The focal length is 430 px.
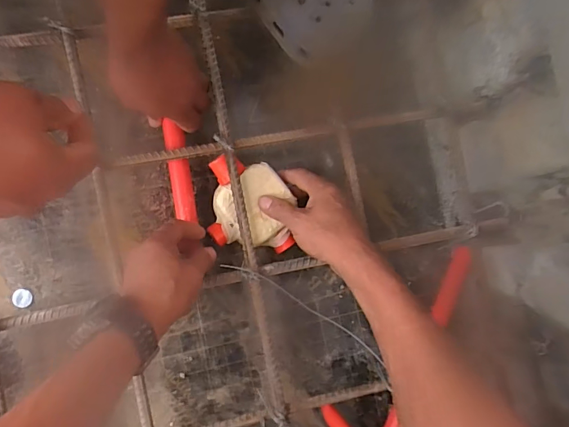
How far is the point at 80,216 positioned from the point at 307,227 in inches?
10.94

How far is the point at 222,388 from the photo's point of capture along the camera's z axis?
0.520 m

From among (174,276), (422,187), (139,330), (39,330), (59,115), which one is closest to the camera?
(59,115)

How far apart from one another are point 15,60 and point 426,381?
1.816ft

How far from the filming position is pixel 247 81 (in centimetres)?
56.3

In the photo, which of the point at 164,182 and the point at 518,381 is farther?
the point at 518,381

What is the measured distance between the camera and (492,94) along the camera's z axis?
577mm

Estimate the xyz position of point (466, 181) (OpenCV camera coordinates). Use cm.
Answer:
(24.1, -4.1, 61.6)

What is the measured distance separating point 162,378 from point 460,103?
1.740 ft

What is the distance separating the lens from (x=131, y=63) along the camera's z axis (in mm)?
383

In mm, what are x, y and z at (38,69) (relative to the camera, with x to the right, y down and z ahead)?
(-298, -174, 487)

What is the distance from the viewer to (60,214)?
19.07 inches

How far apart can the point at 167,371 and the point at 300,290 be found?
196mm

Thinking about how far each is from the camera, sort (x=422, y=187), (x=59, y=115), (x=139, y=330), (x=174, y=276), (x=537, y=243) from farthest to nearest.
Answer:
(x=422, y=187), (x=537, y=243), (x=174, y=276), (x=139, y=330), (x=59, y=115)

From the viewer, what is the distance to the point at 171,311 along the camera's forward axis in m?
0.376

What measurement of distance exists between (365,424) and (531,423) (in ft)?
0.731

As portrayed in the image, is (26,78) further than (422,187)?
No

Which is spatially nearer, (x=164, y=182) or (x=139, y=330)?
(x=139, y=330)

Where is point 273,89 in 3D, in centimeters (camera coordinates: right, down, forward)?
(-1.8, -16.2, 57.2)

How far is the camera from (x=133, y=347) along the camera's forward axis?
13.21 inches

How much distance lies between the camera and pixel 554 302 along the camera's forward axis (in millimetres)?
543

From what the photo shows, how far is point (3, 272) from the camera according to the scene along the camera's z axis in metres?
0.461

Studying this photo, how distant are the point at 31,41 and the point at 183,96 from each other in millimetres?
193
